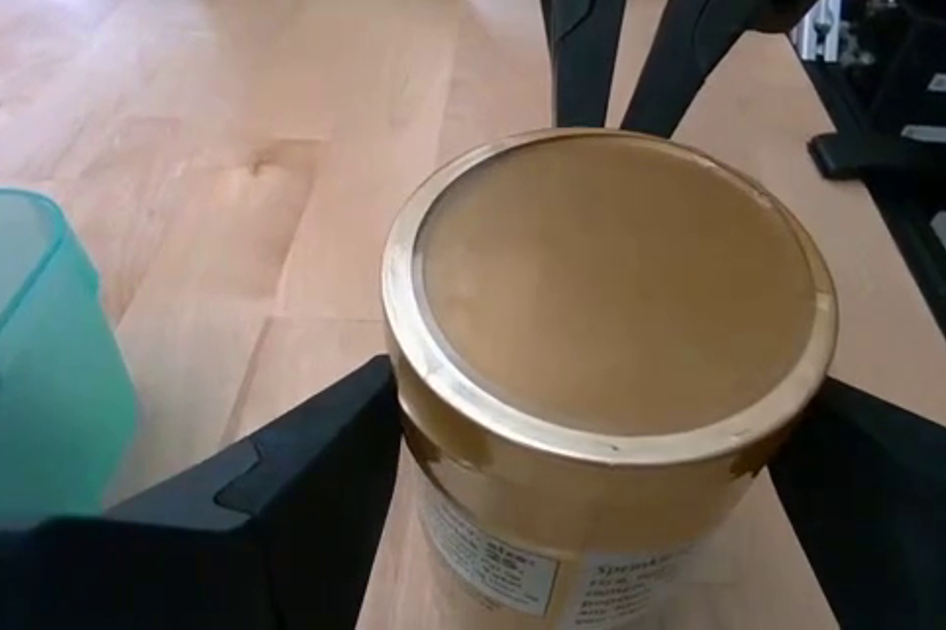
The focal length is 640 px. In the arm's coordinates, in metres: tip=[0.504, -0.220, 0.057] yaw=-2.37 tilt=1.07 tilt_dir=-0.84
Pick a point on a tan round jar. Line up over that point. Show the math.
Tan round jar: at (613, 307)
Going straight down, the gripper lands at: (574, 393)
Offset right in the picture ≈ 0.000 m
Offset up in the picture ≈ -0.007 m, after correcting for the viewing angle (in raw pixels, the point is above the landing spot)
Picture right, in the arm's axes = (cos(yaw), sin(yaw)) = (cos(-2.37), sin(-2.37)) = (-0.717, -0.697)
Picture up, in the arm's axes = (-sin(yaw), cos(yaw)) = (0.697, -0.717)
Move = offset right × picture right + offset up × picture up = 0.000 × (-0.717, -0.697) + (-0.007) × (0.697, -0.717) = (-0.005, 0.005) m
Goal = tip + move = (0.504, -0.220) + (-0.005, 0.005) = (0.499, -0.215) m
Length of the move = √((-0.005)² + 0.005²) = 0.007 m
Already lined up (within 0.02 m)? 0.007 < 0.02, so yes
